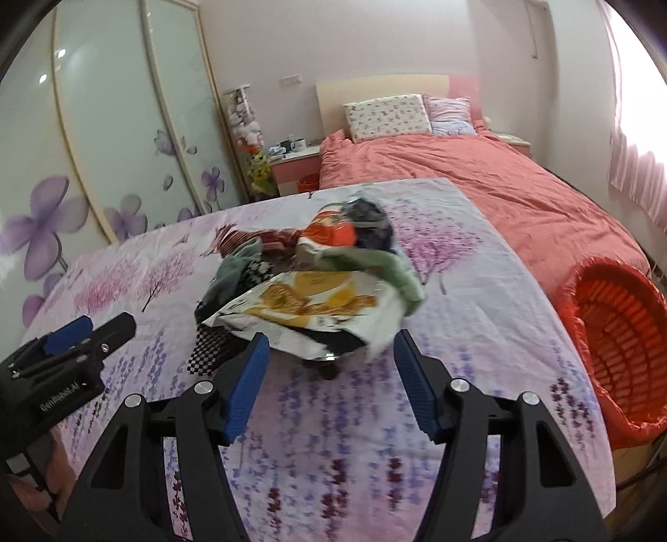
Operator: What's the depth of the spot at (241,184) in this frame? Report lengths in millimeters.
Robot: 2238
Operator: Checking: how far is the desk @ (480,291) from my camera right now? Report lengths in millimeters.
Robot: 233
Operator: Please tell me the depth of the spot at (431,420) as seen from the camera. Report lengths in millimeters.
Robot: 68
